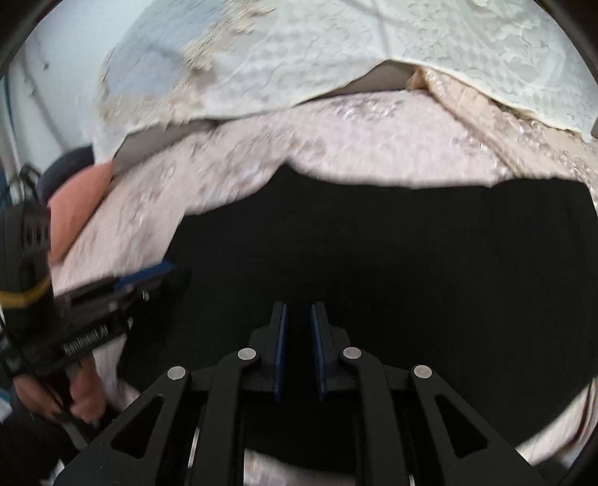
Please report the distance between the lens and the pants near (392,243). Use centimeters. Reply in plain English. Its depth is about 14cm.
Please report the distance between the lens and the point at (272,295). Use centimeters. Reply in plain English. Its depth is about 14cm.
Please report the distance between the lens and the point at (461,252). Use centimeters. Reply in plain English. Its depth is about 12cm.
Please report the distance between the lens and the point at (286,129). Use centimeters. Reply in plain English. Its depth is about 35cm.
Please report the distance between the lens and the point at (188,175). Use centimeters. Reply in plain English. Its depth is about 37cm.
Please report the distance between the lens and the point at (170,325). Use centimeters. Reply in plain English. Its depth is about 15cm.
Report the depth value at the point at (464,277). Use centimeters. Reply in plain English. About 11cm.
